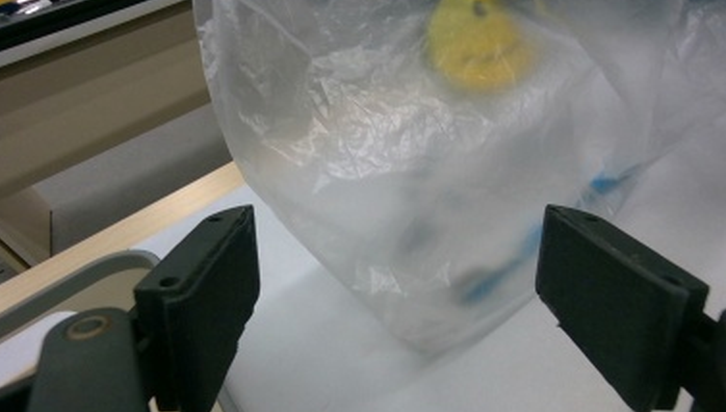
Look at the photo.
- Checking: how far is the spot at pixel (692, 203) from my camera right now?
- 0.282m
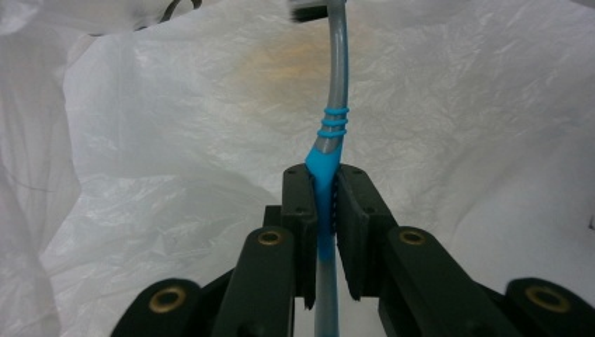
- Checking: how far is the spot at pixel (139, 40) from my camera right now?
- 0.298m
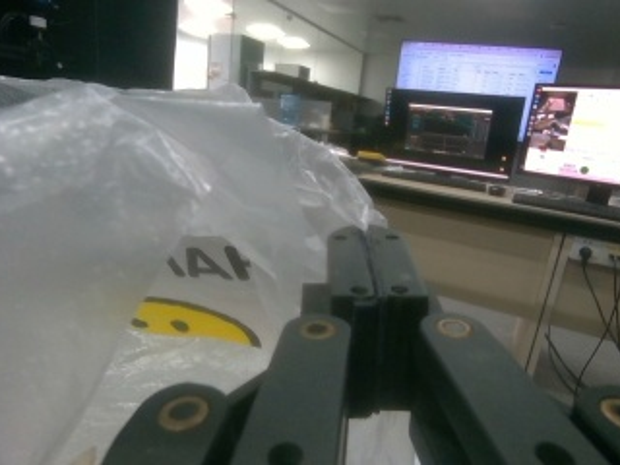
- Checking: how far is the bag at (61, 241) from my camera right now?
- 0.134m
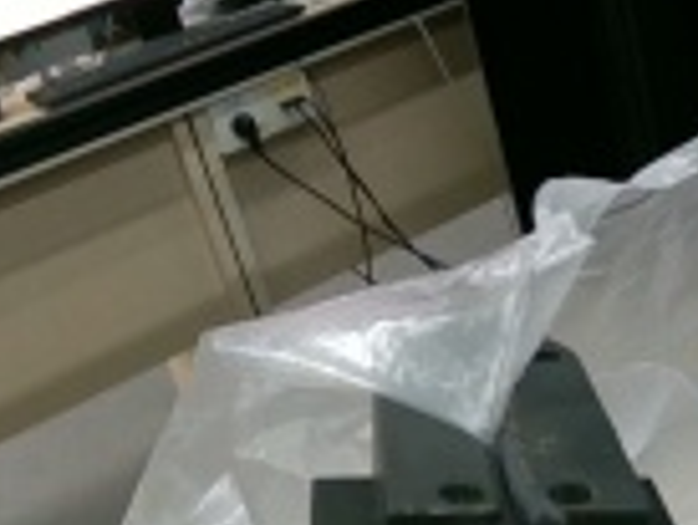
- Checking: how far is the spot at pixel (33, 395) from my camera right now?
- 1.712m
